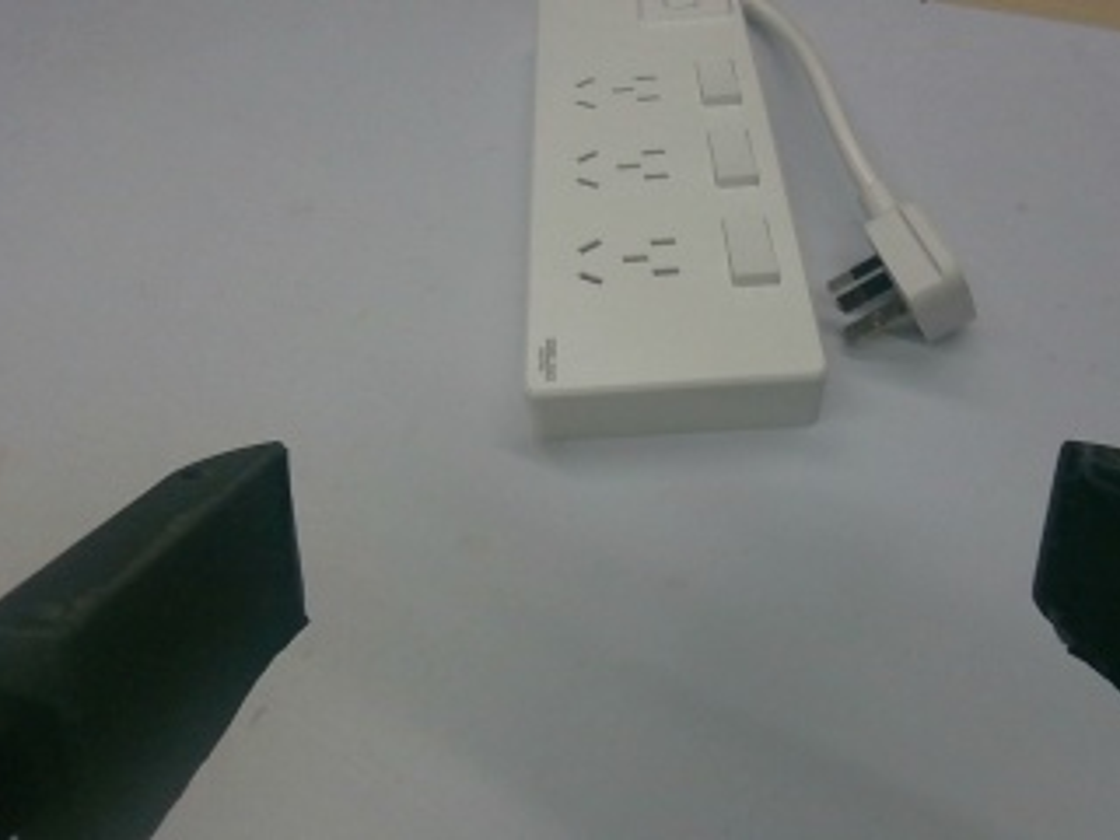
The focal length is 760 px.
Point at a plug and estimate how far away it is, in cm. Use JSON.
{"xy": [901, 288], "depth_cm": 22.0}
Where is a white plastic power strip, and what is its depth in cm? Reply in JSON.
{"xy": [673, 341], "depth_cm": 22.1}
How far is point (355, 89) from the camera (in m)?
0.343
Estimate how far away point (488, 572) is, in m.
0.212
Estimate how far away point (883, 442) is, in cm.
22.5
